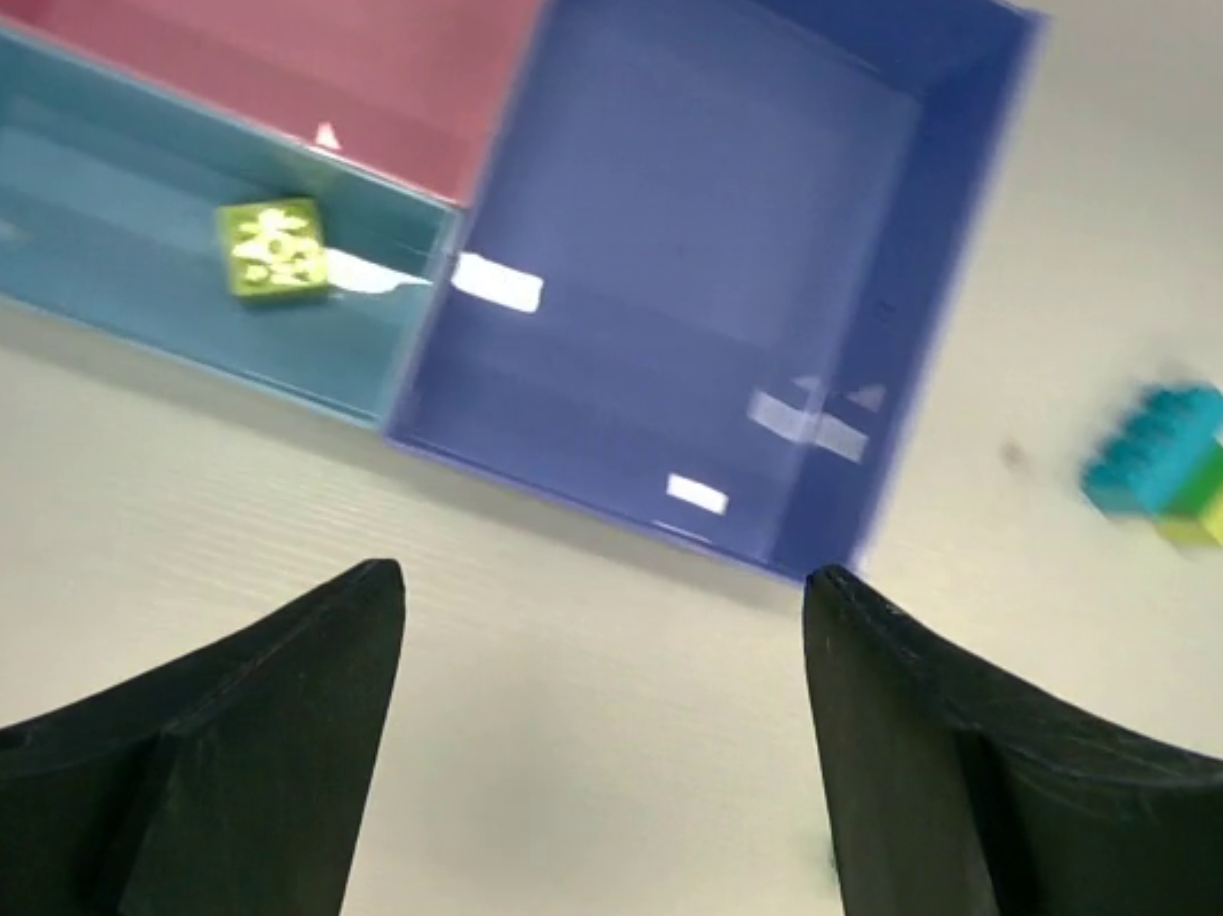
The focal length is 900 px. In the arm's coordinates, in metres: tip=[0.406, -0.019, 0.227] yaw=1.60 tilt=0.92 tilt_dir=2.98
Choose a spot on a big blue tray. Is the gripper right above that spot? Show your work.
Big blue tray: at (681, 326)
Spot straight below the gripper: (483, 528)
Error right in the image ≈ 0.077 m
Error up in the image ≈ 0.082 m
Image right, in the arm's axes = (cos(yaw), sin(yaw)) = (cos(1.60), sin(1.60)) = (-0.029, 1.000)
Image up, in the arm's axes = (-sin(yaw), cos(yaw)) = (-1.000, -0.029)
Move = error right * image right + error up * image up = 0.077 * (-0.029, 1.000) + 0.082 * (-1.000, -0.029) = (-0.084, 0.075) m
New position = tip + move = (0.406, -0.019) + (-0.084, 0.075) = (0.322, 0.056) m
Length of the move = sqrt((-0.084)^2 + 0.075^2) = 0.113 m
Lined up (within 0.02 m)? 0.113 >= 0.02, so no
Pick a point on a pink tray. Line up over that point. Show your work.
Pink tray: at (367, 35)
Spot straight below the gripper: (483, 528)
Error right in the image ≈ -0.047 m
Error up in the image ≈ 0.184 m
Image right, in the arm's axes = (cos(yaw), sin(yaw)) = (cos(1.60), sin(1.60)) = (-0.029, 1.000)
Image up, in the arm's axes = (-sin(yaw), cos(yaw)) = (-1.000, -0.029)
Move = error right * image right + error up * image up = -0.047 * (-0.029, 1.000) + 0.184 * (-1.000, -0.029) = (-0.183, -0.052) m
New position = tip + move = (0.406, -0.019) + (-0.183, -0.052) = (0.223, -0.071) m
Length of the move = sqrt((-0.183)^2 + (-0.052)^2) = 0.190 m
Lined up before the move (within 0.02 m)? 0.190 >= 0.02, so no
